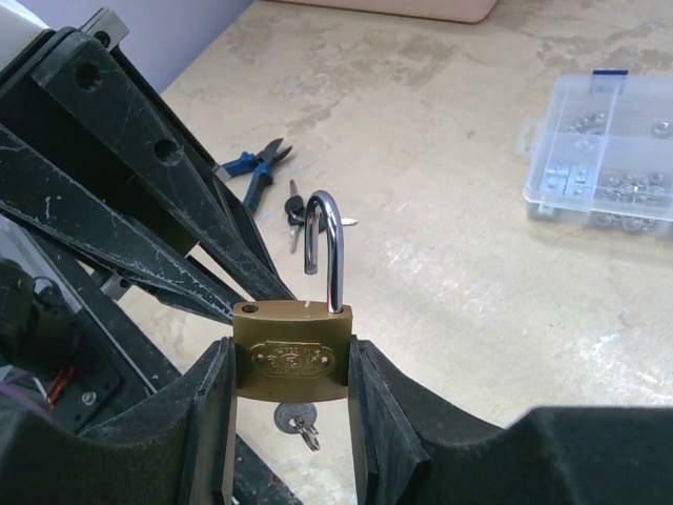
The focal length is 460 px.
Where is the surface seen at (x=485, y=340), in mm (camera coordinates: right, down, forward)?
(117, 70, 372)

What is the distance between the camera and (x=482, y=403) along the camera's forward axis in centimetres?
34.9

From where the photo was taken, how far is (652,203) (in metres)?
0.351

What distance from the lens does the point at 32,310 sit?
420 mm

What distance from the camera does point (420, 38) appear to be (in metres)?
0.580

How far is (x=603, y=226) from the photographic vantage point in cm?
39.1

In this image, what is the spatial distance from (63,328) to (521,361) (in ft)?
1.441

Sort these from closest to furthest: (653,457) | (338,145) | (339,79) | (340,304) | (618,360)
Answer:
1. (653,457)
2. (340,304)
3. (618,360)
4. (338,145)
5. (339,79)

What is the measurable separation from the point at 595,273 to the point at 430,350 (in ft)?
0.469

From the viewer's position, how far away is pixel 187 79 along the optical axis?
695 millimetres

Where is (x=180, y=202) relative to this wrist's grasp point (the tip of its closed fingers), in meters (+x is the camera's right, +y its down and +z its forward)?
(-0.040, -0.045, 0.006)

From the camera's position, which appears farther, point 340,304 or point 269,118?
point 269,118

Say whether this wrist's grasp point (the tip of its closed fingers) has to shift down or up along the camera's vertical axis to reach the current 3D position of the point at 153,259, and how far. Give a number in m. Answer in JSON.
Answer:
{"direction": "up", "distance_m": 0.026}

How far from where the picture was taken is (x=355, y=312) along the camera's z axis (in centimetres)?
41.6

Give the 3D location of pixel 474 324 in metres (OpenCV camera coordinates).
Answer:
(0.112, 0.059, 0.380)

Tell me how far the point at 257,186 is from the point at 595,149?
324 millimetres

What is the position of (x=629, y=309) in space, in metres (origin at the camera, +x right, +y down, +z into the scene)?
(0.217, 0.043, 0.354)

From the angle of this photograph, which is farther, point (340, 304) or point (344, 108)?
point (344, 108)

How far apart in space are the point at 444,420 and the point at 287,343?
69 millimetres

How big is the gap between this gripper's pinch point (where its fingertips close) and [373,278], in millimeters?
285

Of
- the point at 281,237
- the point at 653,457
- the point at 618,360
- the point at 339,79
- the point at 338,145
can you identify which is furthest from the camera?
the point at 339,79

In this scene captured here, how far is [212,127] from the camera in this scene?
0.614 m

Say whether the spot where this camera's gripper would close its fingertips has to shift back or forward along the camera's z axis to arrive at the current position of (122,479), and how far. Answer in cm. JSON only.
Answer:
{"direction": "back", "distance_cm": 10.1}

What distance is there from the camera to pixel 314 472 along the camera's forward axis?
1.169 feet

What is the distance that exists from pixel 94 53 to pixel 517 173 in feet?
1.282

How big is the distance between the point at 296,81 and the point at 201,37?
24.0 cm

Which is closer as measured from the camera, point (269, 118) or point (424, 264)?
point (424, 264)
